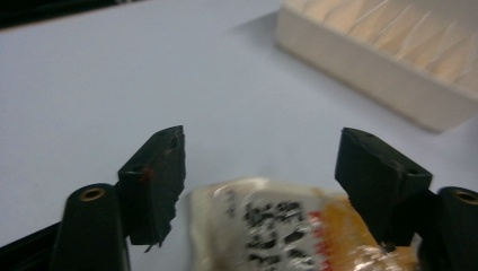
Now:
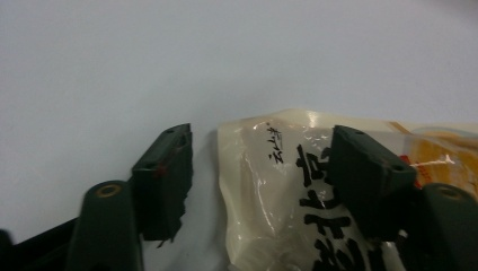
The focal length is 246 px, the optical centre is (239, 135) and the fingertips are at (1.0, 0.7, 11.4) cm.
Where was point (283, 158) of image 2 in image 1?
[236, 212]
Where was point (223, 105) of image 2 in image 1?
[197, 174]
